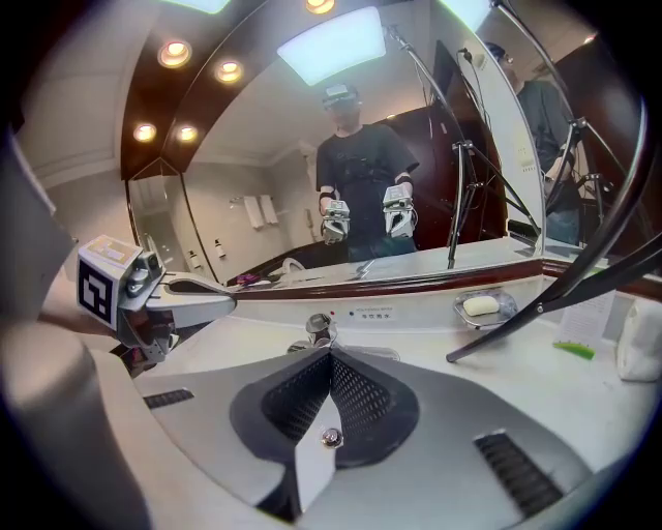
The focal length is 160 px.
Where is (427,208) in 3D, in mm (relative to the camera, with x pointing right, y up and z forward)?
(775, 474, 1115)

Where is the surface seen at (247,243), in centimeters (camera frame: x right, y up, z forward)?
(-90.9, 24.8, 155.4)

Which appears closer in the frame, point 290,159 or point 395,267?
point 395,267

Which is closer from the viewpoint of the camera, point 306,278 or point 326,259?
point 306,278

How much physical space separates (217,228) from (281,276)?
0.830m

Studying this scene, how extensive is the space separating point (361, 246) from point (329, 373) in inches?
32.40

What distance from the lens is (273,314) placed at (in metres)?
0.505

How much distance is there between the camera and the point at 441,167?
999 millimetres

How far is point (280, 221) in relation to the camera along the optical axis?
1984 mm

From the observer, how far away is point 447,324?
0.896 feet

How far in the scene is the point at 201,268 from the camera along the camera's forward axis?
1.135 meters

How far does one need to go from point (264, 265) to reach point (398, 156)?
1606 millimetres

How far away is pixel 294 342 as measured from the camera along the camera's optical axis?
0.403 metres

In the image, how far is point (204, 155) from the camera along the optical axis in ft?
3.740

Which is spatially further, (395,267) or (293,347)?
(395,267)

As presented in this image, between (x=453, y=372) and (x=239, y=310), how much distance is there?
74.7 centimetres

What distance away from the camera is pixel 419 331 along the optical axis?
0.302 meters
